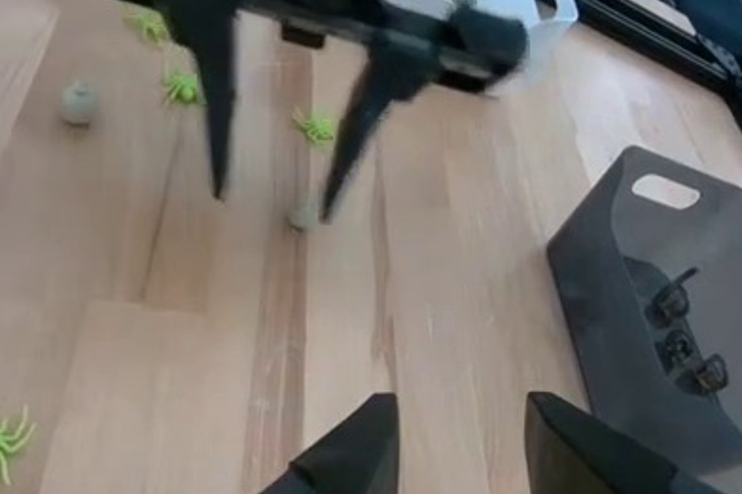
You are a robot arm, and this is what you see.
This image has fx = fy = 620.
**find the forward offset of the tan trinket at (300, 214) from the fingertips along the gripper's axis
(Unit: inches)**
9.1 inches.

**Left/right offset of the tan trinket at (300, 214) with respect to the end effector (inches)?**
Left: 2.6 inches.

